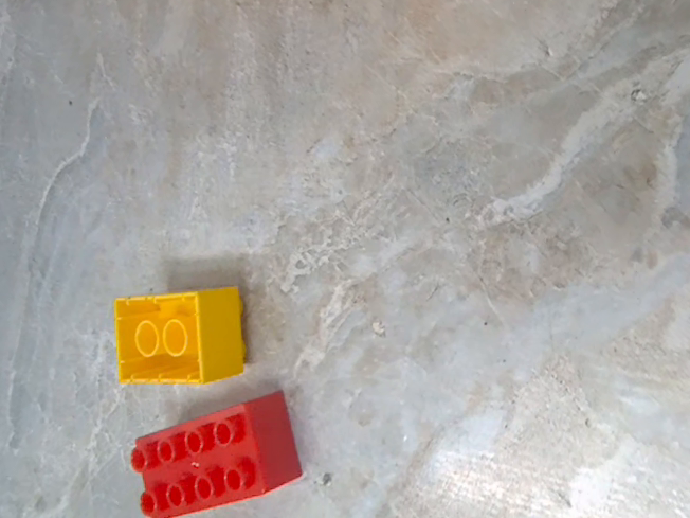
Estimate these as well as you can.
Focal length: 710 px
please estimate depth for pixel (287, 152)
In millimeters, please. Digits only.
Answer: 290
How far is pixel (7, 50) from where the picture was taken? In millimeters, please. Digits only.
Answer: 405
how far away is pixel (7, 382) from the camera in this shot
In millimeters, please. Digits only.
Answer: 417
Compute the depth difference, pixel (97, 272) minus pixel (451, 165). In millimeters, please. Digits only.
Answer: 125
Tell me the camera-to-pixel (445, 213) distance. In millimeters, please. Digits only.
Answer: 245
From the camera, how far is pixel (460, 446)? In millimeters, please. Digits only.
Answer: 246
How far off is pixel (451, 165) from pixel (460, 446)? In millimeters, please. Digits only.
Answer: 89
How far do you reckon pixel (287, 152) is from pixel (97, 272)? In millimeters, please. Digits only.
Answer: 122
